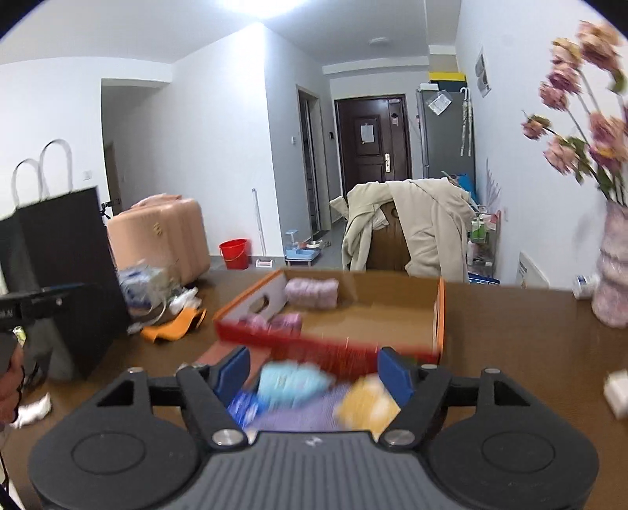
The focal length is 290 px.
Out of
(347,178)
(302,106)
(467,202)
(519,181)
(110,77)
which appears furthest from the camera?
(347,178)

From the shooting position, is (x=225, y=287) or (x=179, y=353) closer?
(x=179, y=353)

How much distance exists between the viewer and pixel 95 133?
1979 millimetres

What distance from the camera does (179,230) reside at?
0.678 meters

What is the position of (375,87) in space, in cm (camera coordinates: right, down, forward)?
(94.7, -311.1, 381.6)

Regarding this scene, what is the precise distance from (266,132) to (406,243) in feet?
7.124

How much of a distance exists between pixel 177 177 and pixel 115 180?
1508mm

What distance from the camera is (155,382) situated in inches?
3.18

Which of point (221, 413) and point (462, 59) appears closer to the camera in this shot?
point (221, 413)

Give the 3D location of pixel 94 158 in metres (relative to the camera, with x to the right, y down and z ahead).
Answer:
(-2.169, -1.220, 2.043)

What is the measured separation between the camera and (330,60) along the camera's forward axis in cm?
345.4

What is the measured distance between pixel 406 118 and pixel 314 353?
4652 mm

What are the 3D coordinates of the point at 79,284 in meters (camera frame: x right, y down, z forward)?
(-0.455, 0.002, 0.426)

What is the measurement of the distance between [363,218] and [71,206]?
1005mm

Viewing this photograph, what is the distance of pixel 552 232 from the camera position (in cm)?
83.7

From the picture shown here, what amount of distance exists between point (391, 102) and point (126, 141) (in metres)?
4.087

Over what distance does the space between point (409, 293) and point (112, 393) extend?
20.17 inches

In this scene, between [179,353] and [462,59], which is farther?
[462,59]

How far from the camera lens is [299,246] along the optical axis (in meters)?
3.229

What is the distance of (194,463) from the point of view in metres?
0.045

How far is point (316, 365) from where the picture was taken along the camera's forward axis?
1.242ft

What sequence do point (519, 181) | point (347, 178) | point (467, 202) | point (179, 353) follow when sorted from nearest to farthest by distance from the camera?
1. point (179, 353)
2. point (467, 202)
3. point (519, 181)
4. point (347, 178)

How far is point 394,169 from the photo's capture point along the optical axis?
435.3cm
